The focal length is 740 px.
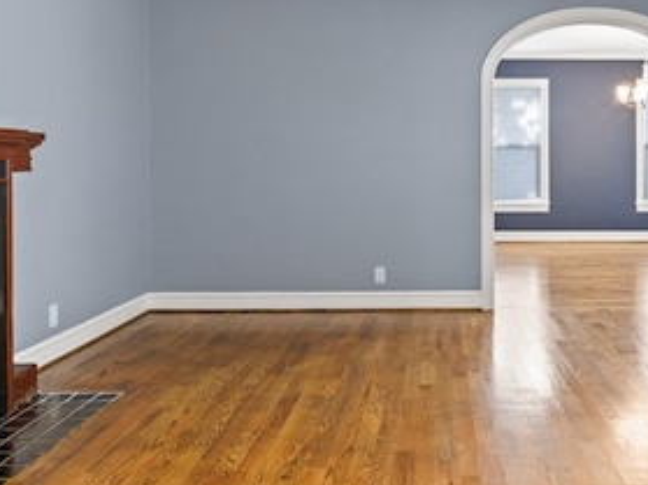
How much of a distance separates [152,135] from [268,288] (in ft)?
4.76

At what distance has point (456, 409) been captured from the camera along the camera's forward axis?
349 centimetres

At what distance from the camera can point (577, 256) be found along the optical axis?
8444 millimetres

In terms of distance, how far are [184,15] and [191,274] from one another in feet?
6.48

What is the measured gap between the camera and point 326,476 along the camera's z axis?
113 inches

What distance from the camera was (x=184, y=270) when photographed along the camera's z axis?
6057 millimetres

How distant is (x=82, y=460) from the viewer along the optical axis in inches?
127

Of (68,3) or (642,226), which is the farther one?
(642,226)

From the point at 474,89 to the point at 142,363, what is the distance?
9.61 feet

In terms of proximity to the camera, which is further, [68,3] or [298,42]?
[298,42]

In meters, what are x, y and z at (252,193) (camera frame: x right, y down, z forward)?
(-0.51, -0.39, 5.89)

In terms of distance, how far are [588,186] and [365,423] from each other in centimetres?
733

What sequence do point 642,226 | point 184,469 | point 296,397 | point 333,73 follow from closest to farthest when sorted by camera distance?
point 184,469
point 296,397
point 333,73
point 642,226

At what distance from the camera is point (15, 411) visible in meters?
3.85

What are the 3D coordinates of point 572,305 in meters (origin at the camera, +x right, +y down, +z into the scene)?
(1.99, 0.52, 5.77)

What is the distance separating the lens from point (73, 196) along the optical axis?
4.92 meters

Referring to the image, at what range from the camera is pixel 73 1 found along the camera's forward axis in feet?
15.9

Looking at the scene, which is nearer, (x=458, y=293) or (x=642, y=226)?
(x=458, y=293)

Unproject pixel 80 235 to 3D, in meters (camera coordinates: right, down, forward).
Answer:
(-1.44, -0.07, 5.03)

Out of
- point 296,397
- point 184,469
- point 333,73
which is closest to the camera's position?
point 184,469

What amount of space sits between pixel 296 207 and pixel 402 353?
175 centimetres

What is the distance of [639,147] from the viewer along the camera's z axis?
945 centimetres

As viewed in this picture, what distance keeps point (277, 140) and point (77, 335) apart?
6.16ft
